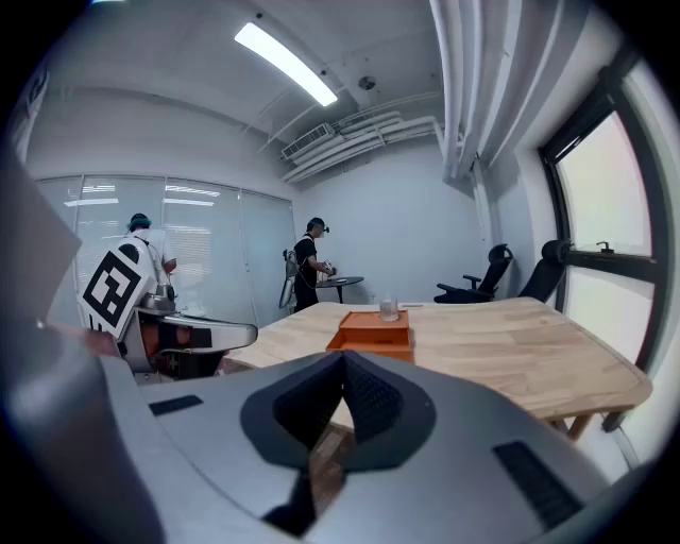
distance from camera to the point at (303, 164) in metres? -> 2.43 m
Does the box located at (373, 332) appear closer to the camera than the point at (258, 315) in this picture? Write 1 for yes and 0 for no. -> 1
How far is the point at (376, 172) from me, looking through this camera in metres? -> 2.37 m
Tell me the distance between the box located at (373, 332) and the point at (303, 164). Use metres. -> 2.92 m
